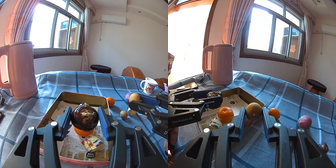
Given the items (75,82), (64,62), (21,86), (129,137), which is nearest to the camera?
(129,137)

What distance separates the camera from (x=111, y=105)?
0.905 ft

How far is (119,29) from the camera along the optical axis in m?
1.930

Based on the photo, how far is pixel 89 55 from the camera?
259.1cm

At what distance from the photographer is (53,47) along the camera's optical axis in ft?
4.382

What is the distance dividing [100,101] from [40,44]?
4.404 ft

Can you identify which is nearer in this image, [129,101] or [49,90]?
[129,101]

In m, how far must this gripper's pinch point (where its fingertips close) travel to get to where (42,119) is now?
0.095

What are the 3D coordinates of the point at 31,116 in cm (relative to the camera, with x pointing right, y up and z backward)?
(-16.3, -9.6, -18.7)

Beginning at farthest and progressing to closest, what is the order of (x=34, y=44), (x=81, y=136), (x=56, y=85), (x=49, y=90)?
1. (x=34, y=44)
2. (x=56, y=85)
3. (x=49, y=90)
4. (x=81, y=136)

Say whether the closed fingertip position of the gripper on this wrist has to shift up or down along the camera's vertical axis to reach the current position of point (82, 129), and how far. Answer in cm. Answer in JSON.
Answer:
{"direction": "down", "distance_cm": 2.1}

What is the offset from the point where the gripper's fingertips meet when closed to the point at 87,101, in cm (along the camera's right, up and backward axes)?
(1.3, -1.6, -13.9)

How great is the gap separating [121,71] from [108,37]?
1227 mm

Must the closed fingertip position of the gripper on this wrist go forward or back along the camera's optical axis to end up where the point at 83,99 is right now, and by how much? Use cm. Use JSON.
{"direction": "forward", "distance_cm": 13.8}

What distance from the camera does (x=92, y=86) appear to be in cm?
40.8

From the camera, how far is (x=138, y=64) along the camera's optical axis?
2065 millimetres

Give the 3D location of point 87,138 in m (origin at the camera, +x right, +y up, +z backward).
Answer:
(0.007, -0.104, -0.125)

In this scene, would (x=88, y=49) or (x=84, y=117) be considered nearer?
(x=84, y=117)

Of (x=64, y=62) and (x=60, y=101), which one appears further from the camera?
(x=64, y=62)

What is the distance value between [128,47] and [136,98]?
2.598m

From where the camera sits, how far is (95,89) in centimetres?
38.8

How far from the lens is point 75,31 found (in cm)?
190.8

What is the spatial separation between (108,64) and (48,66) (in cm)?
188.4

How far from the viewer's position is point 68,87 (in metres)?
0.378

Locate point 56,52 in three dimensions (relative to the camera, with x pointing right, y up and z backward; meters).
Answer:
(-0.536, 0.619, -1.392)

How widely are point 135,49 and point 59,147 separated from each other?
2.773 m

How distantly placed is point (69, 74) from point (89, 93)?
16.2 centimetres
